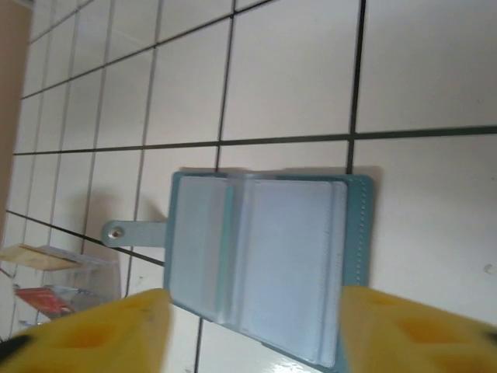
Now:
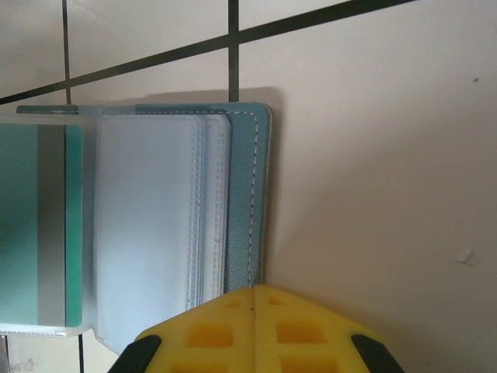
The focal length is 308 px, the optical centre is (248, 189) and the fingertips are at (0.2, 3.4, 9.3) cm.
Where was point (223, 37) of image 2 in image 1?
[344, 135]
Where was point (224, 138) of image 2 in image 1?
[344, 196]
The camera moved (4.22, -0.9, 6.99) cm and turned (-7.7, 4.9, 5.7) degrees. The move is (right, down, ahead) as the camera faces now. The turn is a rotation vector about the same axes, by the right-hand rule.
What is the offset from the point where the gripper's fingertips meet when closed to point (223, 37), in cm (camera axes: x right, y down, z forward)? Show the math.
In image 1: (344, 135)
Lens distortion: small
Without the rotation = (344, 135) rotated by (7.7, -4.9, -5.7) degrees = (311, 85)
Parallax in x = 311 − 223 = 88 px
Pixels from centre = 311 − 248 = 63 px
Depth = (focal length × move right − pixels from centre × move ahead) / parallax = (308 × 4.22 − 63 × 6.99) / 88 = (1299.76 − 440.37) / 88 = 859.39 / 88 = 9.8 cm
Right of the camera = (x − centre x) × depth / focal length = (223 − 248) × 9.8 / 308 = -0.8 cm
Down from the camera = (y − centre y) × depth / focal length = (37 − 189) × 9.8 / 308 = -4.8 cm
Offset = (right, down, depth) − fingertips = (-0.8, -4.8, 9.8) − (0.2, 3.4, 9.3) = (-1.0, -8.2, 0.5) cm
Between the fingers? no
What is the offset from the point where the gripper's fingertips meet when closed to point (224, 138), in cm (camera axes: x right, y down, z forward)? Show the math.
In image 1: (344, 196)
Lens distortion: small
Without the rotation = (344, 196) rotated by (7.7, -4.9, -5.7) degrees = (315, 147)
Parallax in x = 315 − 224 = 91 px
Pixels from centre = 315 − 248 = 67 px
Depth = (focal length × move right − pixels from centre × move ahead) / parallax = (308 × 4.22 − 67 × 6.99) / 91 = (1299.76 − 468.33) / 91 = 831.43 / 91 = 9.1 cm
Right of the camera = (x − centre x) × depth / focal length = (224 − 248) × 9.1 / 308 = -0.7 cm
Down from the camera = (y − centre y) × depth / focal length = (138 − 189) × 9.1 / 308 = -1.5 cm
Offset = (right, down, depth) − fingertips = (-0.7, -1.5, 9.1) − (0.2, 3.4, 9.3) = (-0.9, -4.9, -0.2) cm
Between the fingers? no
